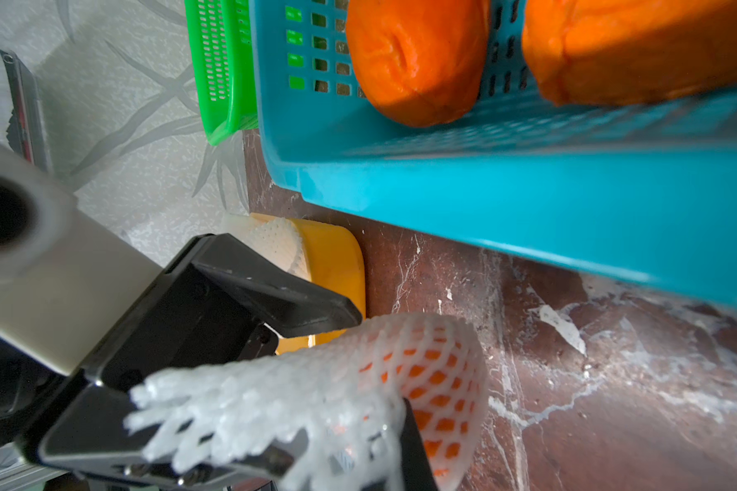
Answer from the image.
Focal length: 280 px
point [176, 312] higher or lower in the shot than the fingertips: higher
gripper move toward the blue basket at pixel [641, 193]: 32 mm to the right, 78 mm up, 27 mm back
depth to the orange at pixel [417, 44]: 117 mm
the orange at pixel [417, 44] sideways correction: 11 mm to the right
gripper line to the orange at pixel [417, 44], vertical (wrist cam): 108 mm up
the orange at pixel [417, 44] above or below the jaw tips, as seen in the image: above
